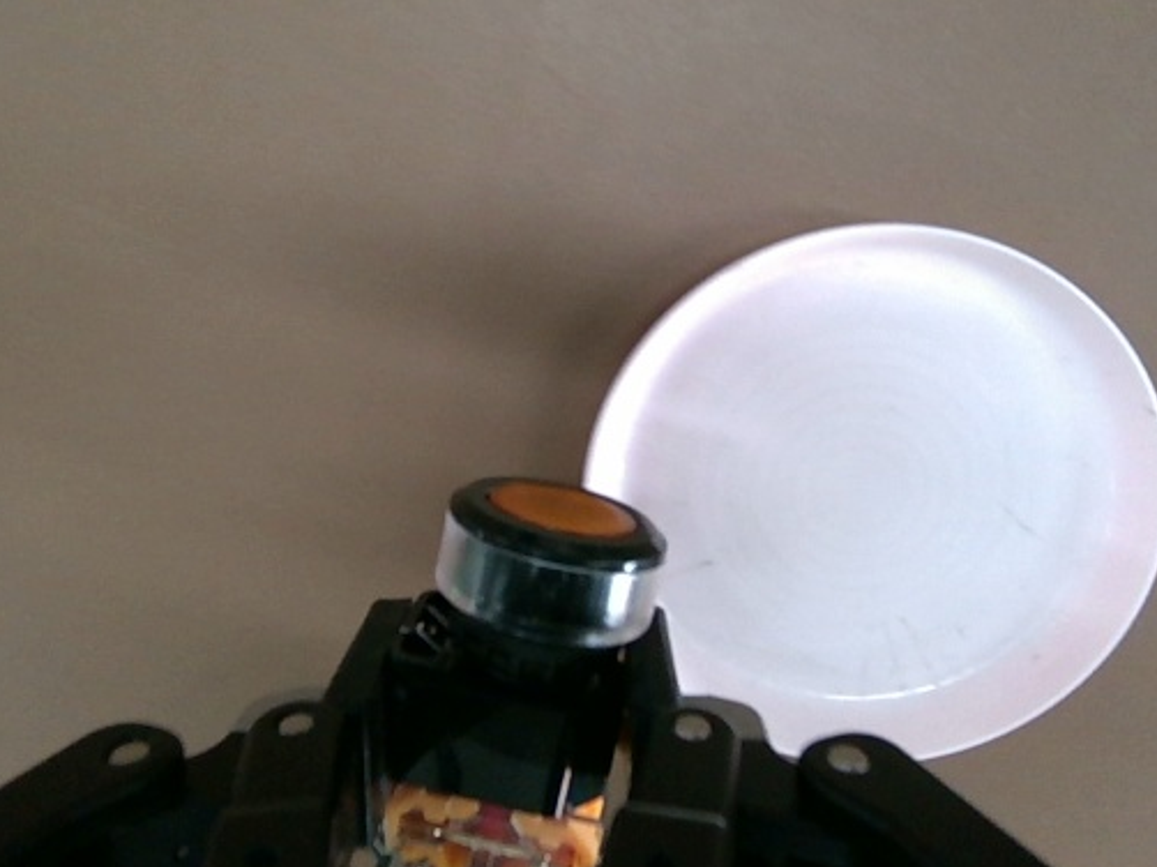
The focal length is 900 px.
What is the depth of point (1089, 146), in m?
0.280
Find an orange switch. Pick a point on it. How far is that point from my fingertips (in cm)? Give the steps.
Where the fingertips would meet: pixel (523, 658), depth ≈ 16.4 cm
Orange switch: pixel (547, 570), depth ≈ 12.8 cm
Forward = object depth - fingertip depth = 12.8 - 16.4 = -3.6 cm
Right of the fingertips ≈ 0.6 cm
Down from the fingertips ≈ -2.6 cm
Straight-line distance = √(forward² + right² + down²) = √((-3.6)² + 0.6² + (-2.6)²) = 4.5 cm
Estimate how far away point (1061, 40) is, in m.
0.274
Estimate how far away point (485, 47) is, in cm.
28.6
